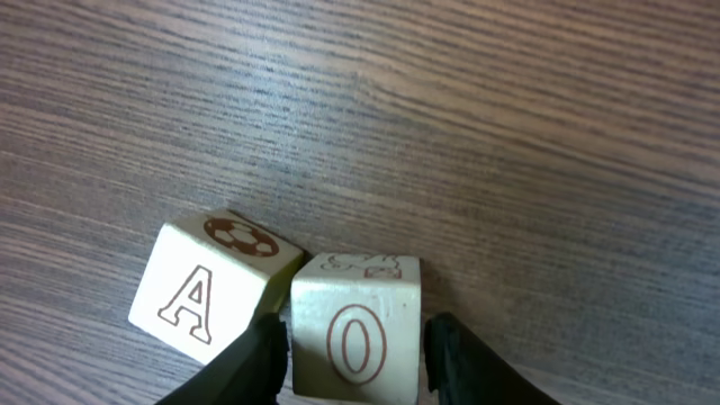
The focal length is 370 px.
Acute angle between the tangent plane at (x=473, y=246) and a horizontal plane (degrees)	0
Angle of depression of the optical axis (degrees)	80
